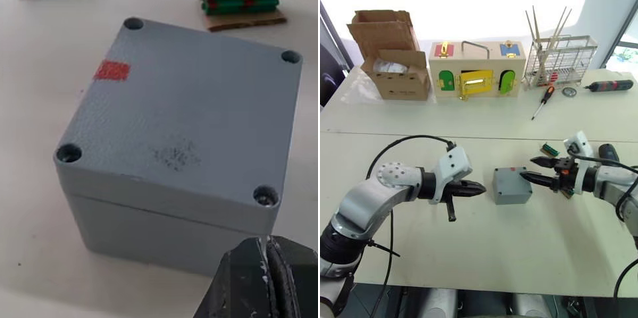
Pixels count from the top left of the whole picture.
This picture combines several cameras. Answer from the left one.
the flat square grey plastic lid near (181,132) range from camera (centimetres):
14.7
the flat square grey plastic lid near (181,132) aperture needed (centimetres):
7.1
